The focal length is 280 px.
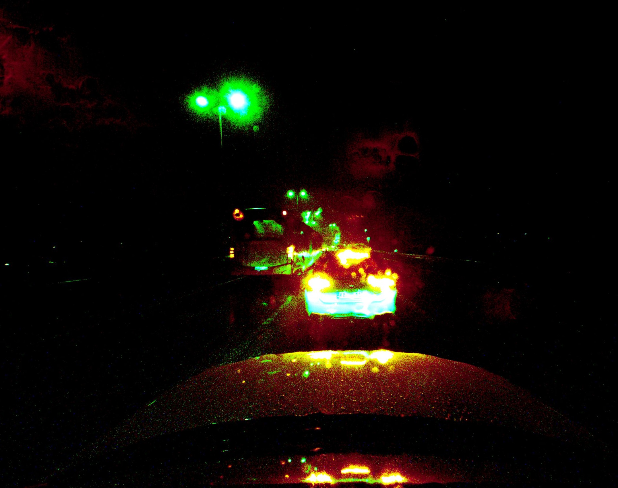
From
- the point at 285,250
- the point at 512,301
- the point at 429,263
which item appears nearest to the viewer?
the point at 512,301

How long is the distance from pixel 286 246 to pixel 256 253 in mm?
1183

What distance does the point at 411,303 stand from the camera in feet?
22.9

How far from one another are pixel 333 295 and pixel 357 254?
92cm

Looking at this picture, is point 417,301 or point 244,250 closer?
point 417,301

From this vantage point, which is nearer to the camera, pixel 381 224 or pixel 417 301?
pixel 417 301

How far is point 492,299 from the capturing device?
7.22 metres

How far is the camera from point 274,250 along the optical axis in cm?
1114

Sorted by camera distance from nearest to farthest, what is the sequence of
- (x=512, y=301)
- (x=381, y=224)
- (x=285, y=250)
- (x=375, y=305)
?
(x=375, y=305) → (x=512, y=301) → (x=285, y=250) → (x=381, y=224)

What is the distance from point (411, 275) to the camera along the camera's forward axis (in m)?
13.6

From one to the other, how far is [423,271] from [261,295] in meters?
9.16

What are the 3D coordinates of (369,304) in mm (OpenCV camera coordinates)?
(1021, 1015, 4648)

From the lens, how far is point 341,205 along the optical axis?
194 inches

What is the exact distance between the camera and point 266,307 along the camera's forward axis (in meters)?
11.1

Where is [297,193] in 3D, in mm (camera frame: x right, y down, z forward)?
(-1862, -8194, 46080)

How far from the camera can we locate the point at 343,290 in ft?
15.7

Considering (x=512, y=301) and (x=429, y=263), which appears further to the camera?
(x=429, y=263)

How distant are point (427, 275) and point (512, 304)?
7019mm

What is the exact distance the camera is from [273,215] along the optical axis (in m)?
11.2

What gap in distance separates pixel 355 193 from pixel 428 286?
643 cm

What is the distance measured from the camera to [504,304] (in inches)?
258

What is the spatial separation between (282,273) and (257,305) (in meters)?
1.57

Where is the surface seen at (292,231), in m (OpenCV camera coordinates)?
(-0.63, -0.49, 11.20)
